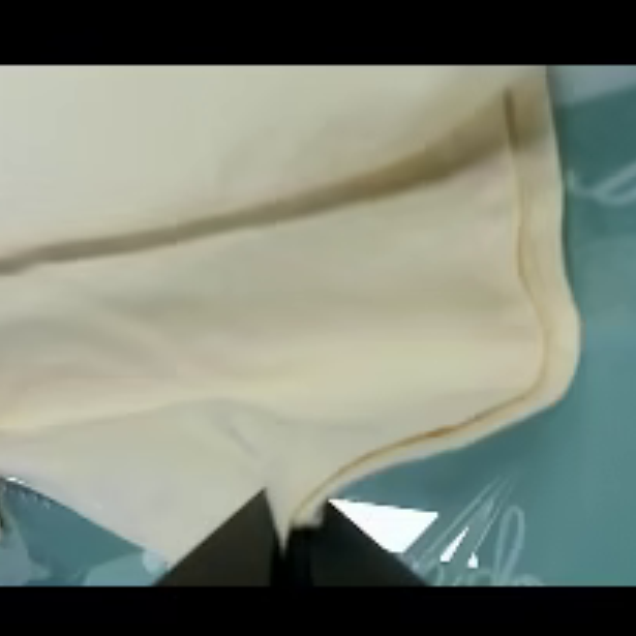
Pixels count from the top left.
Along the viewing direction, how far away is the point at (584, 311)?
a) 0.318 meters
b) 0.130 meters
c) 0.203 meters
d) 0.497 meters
c
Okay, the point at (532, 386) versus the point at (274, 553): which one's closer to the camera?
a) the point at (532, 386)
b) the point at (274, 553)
b
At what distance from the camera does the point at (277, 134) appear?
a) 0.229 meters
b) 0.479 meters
a
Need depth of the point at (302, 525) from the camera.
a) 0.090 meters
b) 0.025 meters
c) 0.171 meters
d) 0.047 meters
c
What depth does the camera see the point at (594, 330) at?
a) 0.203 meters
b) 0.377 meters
a
